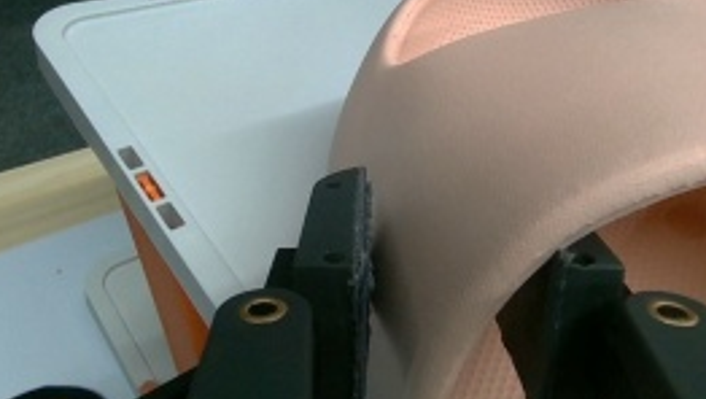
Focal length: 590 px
distance from camera to the smooth white plastic stool located at (214, 84)?
Options: 417 millimeters | 110 millimeters | 214 millimeters | 56 millimeters
214 millimeters
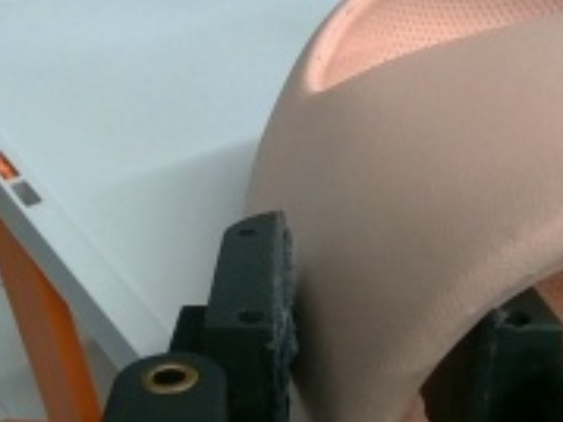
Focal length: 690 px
distance from camera to the orange side panel located at (42, 332)?
Options: 96 millimeters | 199 millimeters
199 millimeters
